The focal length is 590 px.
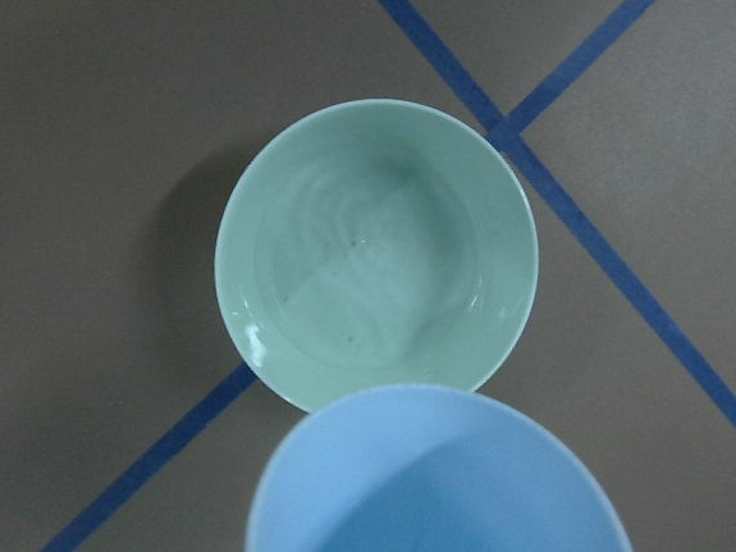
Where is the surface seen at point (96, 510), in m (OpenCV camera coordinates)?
(-0.118, 0.102, 0.254)

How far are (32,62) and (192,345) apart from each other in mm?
130

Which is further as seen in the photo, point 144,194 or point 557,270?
point 557,270

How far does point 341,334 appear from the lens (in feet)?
0.840

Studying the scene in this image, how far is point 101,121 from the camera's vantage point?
0.787ft

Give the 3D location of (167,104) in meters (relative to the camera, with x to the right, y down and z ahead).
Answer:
(-0.083, -0.071, 0.243)

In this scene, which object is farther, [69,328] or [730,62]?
[730,62]

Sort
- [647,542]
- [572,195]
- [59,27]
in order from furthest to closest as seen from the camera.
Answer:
1. [647,542]
2. [572,195]
3. [59,27]

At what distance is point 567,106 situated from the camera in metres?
0.264

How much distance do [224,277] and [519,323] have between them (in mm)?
112

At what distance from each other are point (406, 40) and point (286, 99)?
0.057 m

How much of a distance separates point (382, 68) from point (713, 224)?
171mm

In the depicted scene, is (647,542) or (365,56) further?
(647,542)

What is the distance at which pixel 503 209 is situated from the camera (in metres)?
0.231

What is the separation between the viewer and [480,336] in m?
0.240

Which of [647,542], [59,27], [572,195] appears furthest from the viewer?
[647,542]

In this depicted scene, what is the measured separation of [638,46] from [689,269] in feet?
0.344

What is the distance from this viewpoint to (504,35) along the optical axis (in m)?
0.257

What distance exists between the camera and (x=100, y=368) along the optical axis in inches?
9.79

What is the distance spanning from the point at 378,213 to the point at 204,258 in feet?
0.251

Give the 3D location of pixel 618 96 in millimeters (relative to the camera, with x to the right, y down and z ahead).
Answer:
(112, -80, 267)

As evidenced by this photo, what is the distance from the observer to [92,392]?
9.81 inches

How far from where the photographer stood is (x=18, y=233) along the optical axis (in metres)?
0.240
